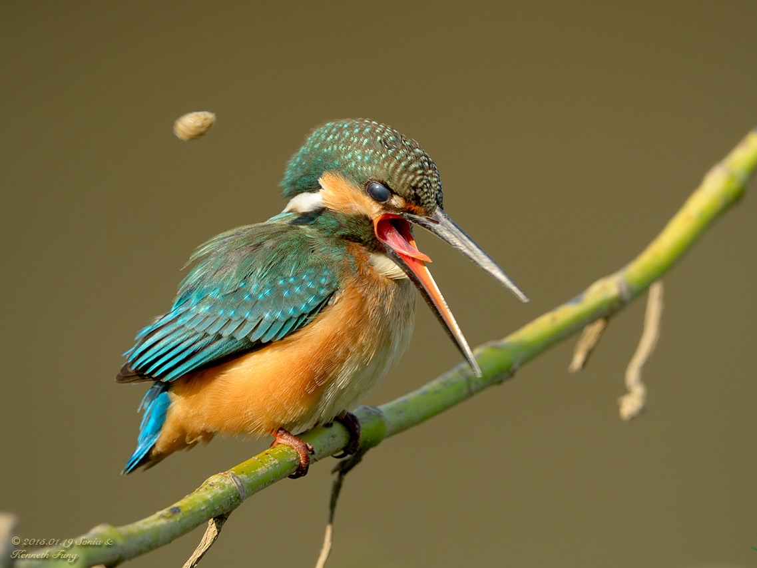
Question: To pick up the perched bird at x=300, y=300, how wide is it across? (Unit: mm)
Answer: That'd be about 54 millimeters.

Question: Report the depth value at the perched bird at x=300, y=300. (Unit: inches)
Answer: Roughly 12.6 inches.

